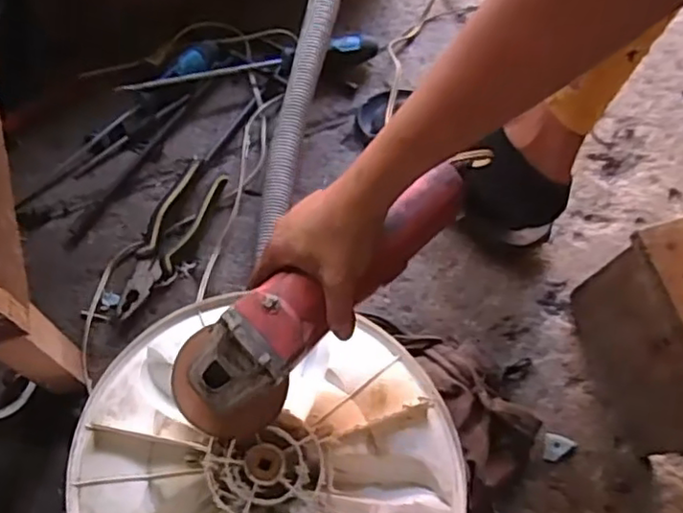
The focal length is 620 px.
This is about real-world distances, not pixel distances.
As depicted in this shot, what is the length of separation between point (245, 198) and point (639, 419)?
442 mm

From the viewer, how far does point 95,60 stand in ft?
2.44

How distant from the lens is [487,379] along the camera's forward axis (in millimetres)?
625

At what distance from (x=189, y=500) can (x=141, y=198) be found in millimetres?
343

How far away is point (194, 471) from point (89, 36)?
539 millimetres

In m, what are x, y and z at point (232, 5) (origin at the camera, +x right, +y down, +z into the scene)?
(-0.139, -0.303, 0.781)

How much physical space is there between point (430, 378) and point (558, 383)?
14.0cm

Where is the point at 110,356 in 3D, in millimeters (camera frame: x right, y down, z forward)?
(-241, 104, 613)

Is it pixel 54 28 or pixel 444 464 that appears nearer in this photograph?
pixel 444 464

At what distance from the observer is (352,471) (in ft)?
1.79

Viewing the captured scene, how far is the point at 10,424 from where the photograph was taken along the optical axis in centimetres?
56.4

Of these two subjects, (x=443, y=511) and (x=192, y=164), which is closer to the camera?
(x=443, y=511)

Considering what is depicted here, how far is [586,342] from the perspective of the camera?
67.3 centimetres

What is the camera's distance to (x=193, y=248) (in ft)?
2.20

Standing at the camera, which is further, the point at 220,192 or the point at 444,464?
the point at 220,192

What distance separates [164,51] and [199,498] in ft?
1.73

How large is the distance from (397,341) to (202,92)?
0.37 meters

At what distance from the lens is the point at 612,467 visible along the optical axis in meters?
0.62

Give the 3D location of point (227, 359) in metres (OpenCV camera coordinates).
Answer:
(-0.087, 0.078, 0.458)

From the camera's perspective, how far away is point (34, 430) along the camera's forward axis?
568 millimetres

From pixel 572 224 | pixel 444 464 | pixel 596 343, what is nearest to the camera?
pixel 444 464

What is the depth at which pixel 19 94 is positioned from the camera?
69.5cm

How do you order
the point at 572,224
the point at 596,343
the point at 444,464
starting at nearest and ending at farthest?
1. the point at 444,464
2. the point at 596,343
3. the point at 572,224
